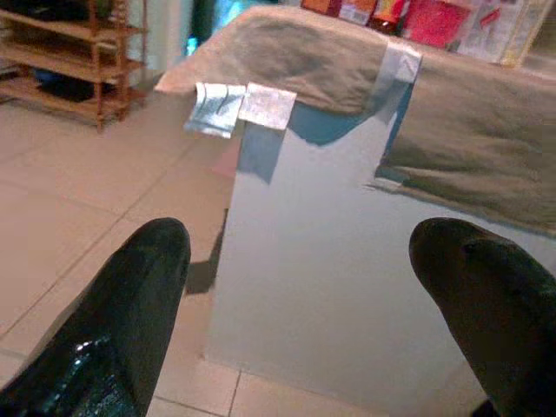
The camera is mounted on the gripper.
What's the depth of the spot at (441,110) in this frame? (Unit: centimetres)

about 41.8 centimetres

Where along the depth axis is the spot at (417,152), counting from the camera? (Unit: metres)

about 0.451 metres

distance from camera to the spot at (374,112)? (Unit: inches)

about 17.8 inches

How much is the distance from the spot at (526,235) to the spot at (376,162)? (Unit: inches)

about 9.5 inches

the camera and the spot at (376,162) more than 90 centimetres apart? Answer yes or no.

no

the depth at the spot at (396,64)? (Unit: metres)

about 0.407 metres

